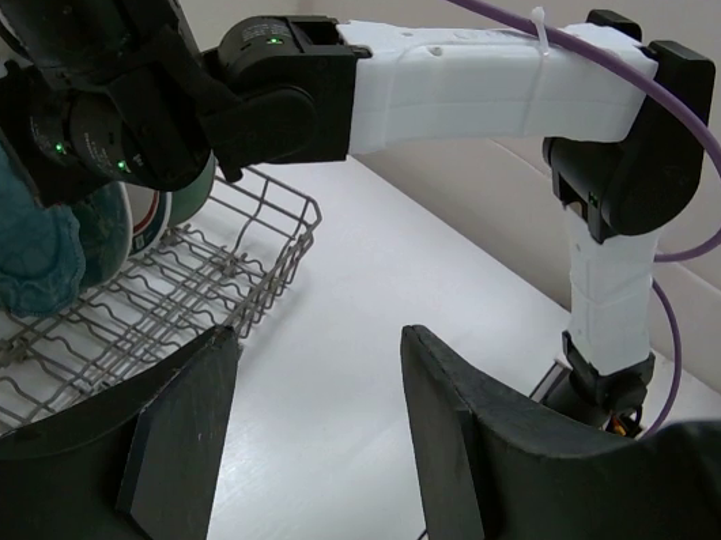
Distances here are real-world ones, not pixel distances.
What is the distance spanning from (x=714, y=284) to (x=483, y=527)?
2.765ft

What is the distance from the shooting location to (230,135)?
0.805 feet

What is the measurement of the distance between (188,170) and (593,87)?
0.753 ft

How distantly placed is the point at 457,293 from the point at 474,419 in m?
0.717

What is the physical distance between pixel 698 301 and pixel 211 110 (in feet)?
2.564

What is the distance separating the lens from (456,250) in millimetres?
884

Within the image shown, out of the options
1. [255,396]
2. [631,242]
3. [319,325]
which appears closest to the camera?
[631,242]

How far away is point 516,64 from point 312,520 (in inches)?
14.73

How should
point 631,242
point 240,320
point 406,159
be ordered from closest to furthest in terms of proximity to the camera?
point 631,242
point 240,320
point 406,159

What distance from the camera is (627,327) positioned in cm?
49.0

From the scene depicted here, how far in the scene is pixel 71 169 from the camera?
0.312 meters

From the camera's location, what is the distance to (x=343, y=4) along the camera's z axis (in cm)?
96.5

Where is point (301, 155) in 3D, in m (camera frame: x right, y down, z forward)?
(-0.030, -0.058, 0.271)

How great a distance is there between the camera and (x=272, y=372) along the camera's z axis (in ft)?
1.790

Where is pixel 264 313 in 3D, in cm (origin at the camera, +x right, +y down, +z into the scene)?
(-11.0, 5.0, 60.7)

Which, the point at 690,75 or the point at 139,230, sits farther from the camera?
the point at 139,230

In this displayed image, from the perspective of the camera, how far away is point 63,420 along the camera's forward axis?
0.263ft

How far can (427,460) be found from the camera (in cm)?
11.0

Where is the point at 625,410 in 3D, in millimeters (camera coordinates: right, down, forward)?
(274, 145, 559)

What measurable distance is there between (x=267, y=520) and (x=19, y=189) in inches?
13.25

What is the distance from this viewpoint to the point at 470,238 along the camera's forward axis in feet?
3.157

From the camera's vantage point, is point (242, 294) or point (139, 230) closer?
point (139, 230)

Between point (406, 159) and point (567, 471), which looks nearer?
point (567, 471)
